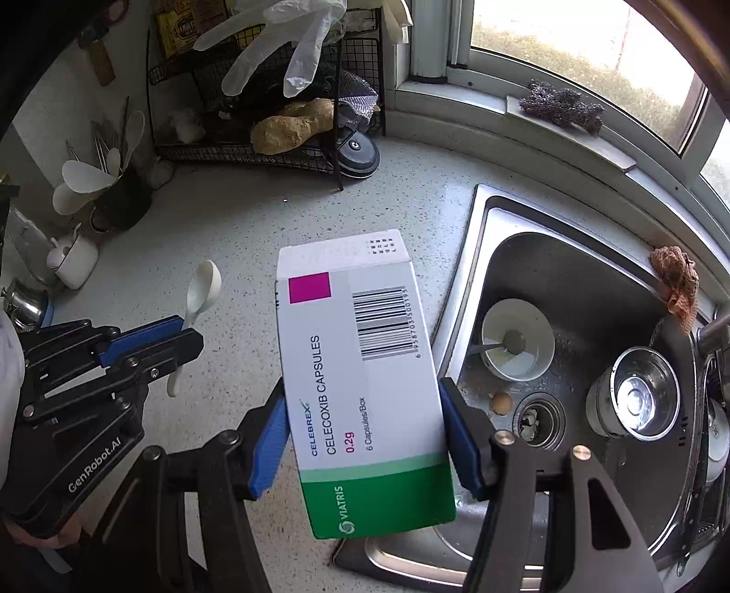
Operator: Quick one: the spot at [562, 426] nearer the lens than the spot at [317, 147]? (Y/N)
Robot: N
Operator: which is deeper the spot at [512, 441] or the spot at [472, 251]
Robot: The spot at [472, 251]
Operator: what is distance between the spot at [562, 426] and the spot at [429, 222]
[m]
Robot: 0.384 m
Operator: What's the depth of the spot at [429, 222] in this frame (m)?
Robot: 0.272 m
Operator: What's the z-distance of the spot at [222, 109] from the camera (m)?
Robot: 0.284 m
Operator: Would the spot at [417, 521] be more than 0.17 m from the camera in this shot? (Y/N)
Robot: N
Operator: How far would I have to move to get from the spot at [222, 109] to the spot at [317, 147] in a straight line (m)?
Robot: 0.187 m
